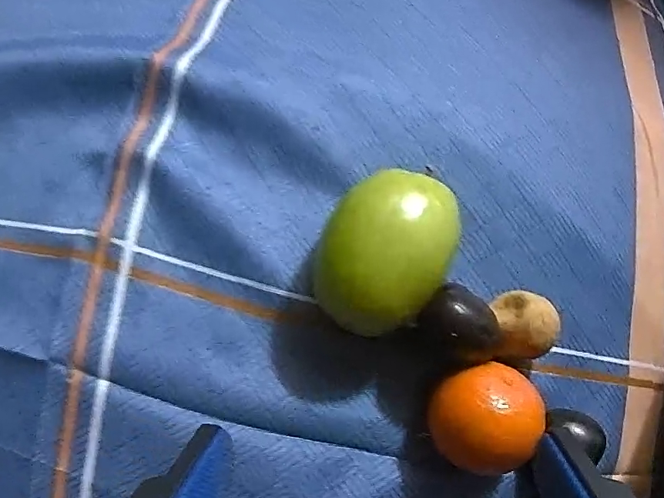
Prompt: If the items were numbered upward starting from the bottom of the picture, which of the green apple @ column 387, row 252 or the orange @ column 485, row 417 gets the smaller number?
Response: the orange

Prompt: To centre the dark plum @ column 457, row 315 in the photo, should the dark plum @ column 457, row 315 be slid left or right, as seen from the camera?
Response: left

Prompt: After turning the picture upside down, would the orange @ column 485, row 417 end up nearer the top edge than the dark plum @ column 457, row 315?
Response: yes

